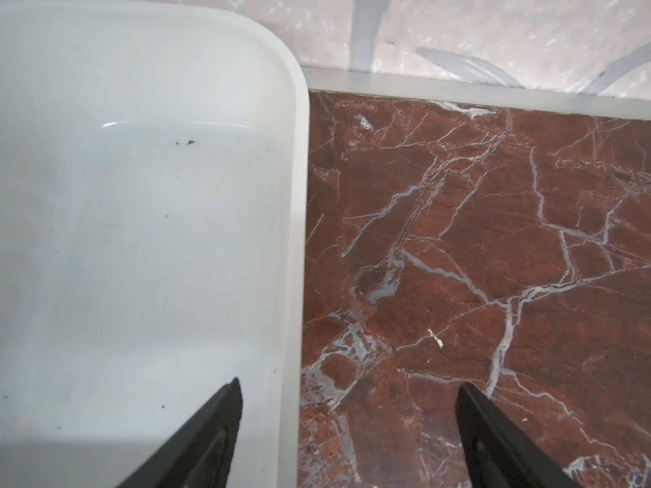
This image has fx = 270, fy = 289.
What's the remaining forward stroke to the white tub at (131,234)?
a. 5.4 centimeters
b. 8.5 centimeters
b

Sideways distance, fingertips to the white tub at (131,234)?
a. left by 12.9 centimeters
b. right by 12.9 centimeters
a

